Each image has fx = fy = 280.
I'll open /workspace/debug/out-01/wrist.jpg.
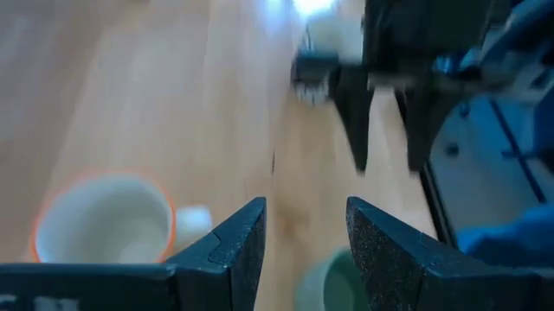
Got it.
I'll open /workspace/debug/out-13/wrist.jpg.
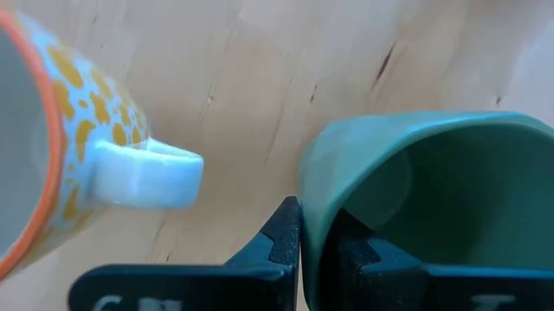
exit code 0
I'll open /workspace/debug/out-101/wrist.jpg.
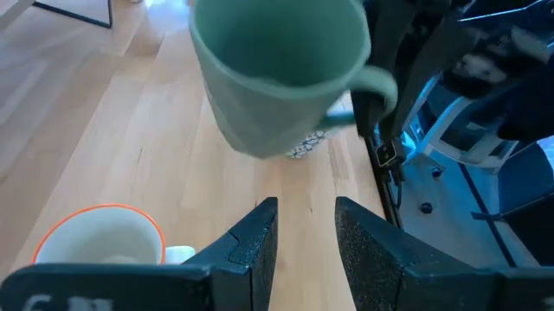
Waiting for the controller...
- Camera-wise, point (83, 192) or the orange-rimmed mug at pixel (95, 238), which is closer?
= orange-rimmed mug at pixel (95, 238)
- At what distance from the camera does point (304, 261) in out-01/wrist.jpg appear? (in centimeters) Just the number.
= 31.8
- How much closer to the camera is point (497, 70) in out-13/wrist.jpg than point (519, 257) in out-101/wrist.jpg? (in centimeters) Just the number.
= 149.2
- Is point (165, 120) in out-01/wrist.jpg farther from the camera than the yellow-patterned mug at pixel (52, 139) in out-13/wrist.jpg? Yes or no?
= yes
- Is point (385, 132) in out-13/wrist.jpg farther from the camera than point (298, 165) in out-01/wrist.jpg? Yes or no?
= no
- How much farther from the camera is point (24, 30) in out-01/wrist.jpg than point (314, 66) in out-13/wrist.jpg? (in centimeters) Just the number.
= 17.8
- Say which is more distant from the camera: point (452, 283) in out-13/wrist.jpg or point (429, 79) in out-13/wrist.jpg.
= point (429, 79) in out-13/wrist.jpg
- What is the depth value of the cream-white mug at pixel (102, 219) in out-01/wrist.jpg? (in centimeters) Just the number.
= 24.2
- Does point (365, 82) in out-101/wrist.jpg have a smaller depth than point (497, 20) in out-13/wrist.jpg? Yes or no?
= yes
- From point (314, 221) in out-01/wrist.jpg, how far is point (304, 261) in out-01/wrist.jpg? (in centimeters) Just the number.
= 5.0
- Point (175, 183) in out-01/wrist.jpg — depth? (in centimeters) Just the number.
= 31.8
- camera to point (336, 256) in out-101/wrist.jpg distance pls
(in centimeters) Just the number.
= 39.9
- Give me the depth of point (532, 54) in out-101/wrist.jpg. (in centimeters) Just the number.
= 17.6
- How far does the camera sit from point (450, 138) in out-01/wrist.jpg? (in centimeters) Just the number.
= 174.7
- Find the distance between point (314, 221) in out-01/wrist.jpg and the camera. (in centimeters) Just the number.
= 34.5
